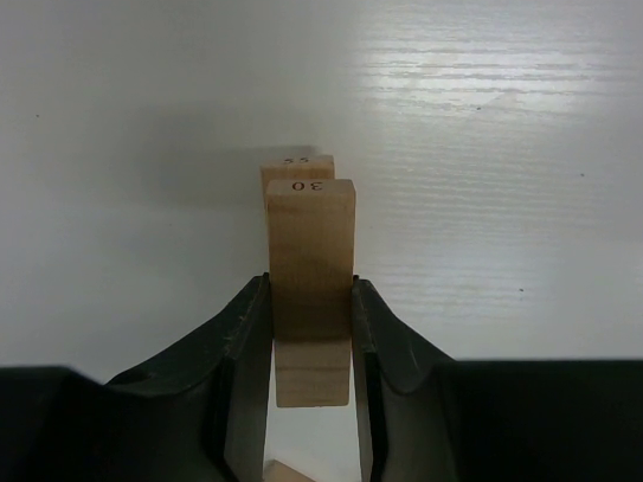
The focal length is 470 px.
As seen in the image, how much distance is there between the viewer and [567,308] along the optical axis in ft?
0.659

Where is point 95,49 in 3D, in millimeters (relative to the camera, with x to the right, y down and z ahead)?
(-80, -68, 163)

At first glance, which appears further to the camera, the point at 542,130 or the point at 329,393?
the point at 542,130

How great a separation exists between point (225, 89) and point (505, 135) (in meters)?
0.106

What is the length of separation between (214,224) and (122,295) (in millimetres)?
53

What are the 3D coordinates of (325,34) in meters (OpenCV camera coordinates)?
(0.001, -0.073, 0.161)

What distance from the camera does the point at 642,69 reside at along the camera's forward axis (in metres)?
0.164

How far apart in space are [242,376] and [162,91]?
0.121 m

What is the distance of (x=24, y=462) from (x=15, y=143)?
0.583ft

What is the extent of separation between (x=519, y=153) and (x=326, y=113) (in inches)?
2.99

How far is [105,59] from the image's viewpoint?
0.164 m

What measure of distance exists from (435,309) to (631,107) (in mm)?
110

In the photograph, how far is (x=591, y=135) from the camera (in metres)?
0.173

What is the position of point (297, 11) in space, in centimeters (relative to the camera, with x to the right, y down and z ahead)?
(-0.8, -8.0, 15.8)

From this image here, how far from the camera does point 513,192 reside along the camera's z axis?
18.2 cm

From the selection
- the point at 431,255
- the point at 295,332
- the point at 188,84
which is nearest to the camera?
the point at 295,332

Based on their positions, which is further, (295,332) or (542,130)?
(542,130)

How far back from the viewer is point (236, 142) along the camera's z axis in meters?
0.175

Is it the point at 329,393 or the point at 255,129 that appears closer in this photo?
the point at 329,393

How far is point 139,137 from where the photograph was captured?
174 millimetres

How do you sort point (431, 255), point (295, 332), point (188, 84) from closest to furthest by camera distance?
point (295, 332) → point (188, 84) → point (431, 255)

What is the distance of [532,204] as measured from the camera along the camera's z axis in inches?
7.22

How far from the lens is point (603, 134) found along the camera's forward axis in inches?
6.81
